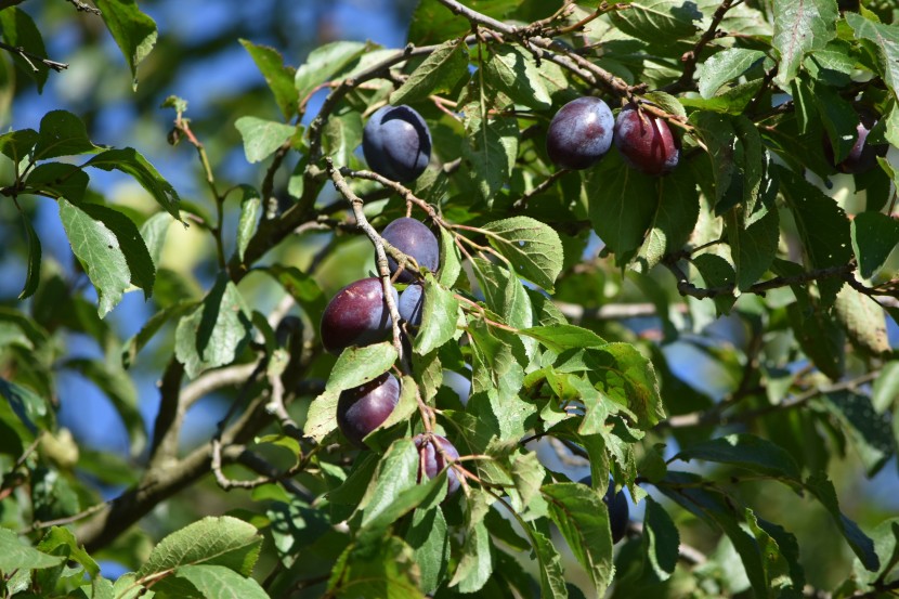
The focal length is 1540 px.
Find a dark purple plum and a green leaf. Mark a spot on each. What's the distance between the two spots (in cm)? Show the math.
Dark purple plum: pixel (396, 143), depth ≈ 81.9 cm
Green leaf: pixel (819, 229), depth ≈ 78.8 cm
Gap across the image ≈ 22.2 cm
Depth gap = 81.9 - 78.8 = 3.1 cm
Straight-line distance = √(gap across the image² + depth gap²) = √(22.2² + 3.1²) = 22.4 cm
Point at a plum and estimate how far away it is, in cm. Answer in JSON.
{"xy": [356, 315], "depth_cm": 68.7}
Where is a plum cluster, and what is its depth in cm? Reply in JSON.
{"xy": [375, 325], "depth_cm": 68.7}
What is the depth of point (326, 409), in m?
0.694
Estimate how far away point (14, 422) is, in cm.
95.9
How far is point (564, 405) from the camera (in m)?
0.708
